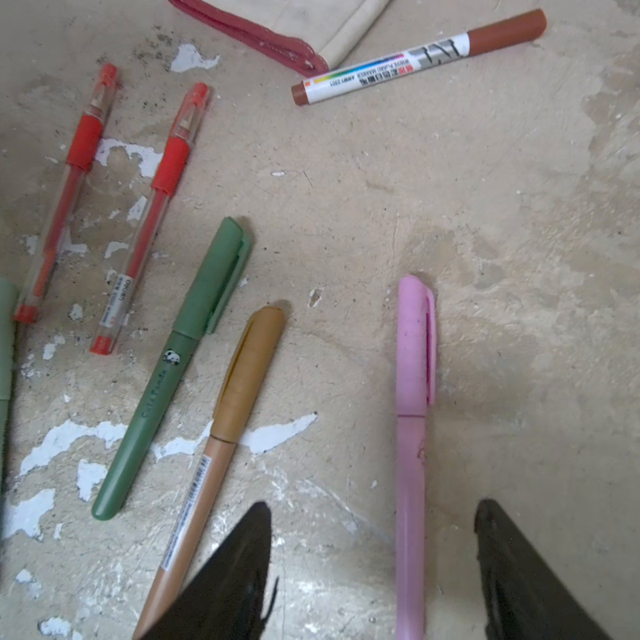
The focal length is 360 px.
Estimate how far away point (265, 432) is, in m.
0.162
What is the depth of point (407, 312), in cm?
15.9
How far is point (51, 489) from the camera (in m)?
0.164
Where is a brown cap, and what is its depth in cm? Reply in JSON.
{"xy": [518, 30], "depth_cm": 19.3}
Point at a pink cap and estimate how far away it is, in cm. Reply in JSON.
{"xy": [415, 327], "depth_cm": 15.7}
